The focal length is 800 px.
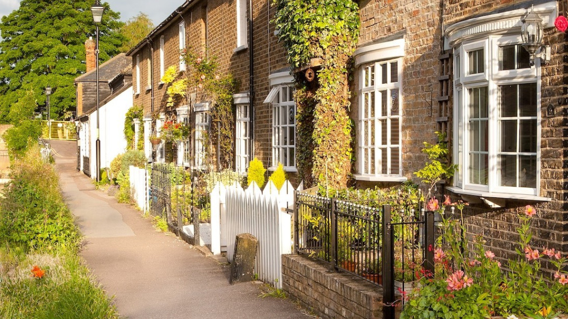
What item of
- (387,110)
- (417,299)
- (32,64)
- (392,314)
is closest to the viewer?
(417,299)

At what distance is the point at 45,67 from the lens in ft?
232

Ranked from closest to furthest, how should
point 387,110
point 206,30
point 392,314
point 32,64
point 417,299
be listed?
point 417,299 < point 392,314 < point 387,110 < point 206,30 < point 32,64

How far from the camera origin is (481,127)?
9466mm

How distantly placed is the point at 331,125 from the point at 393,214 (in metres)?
4.16

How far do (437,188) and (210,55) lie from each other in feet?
43.7

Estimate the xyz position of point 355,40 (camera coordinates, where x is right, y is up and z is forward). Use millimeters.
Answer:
(1167, 1969, 13382)

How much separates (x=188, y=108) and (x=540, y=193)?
16825 mm

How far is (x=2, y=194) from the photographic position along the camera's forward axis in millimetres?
17389

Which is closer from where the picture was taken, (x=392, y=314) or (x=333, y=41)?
(x=392, y=314)

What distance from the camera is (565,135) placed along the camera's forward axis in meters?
8.25

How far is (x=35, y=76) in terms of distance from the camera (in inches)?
2760

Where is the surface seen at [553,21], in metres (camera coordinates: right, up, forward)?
(2.73, 1.41, 8.47)

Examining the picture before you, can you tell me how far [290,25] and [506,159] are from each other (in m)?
5.71

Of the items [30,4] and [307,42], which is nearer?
[307,42]

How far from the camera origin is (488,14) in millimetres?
9125

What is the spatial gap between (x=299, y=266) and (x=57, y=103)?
2574 inches

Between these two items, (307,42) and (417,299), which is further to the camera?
(307,42)

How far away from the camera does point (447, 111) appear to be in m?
10.4

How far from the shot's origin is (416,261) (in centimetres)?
879

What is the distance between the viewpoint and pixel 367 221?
8.56m

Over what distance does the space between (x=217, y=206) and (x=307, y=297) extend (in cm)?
498

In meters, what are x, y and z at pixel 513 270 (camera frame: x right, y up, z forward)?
(2.02, -0.98, 7.32)
